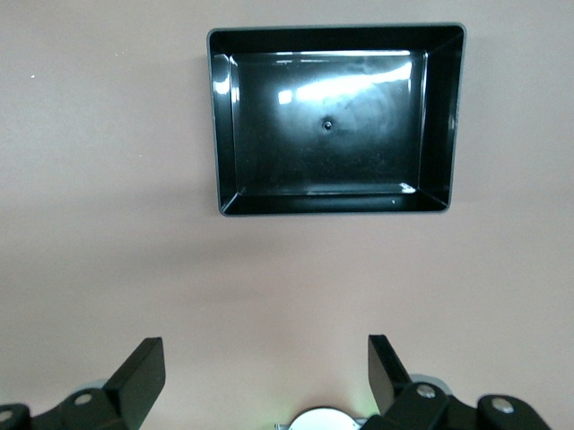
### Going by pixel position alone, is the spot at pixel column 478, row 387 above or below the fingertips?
below

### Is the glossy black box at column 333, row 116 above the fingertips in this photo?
yes

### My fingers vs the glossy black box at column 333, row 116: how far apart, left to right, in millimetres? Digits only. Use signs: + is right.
84

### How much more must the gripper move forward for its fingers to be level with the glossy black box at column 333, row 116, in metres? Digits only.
0.403

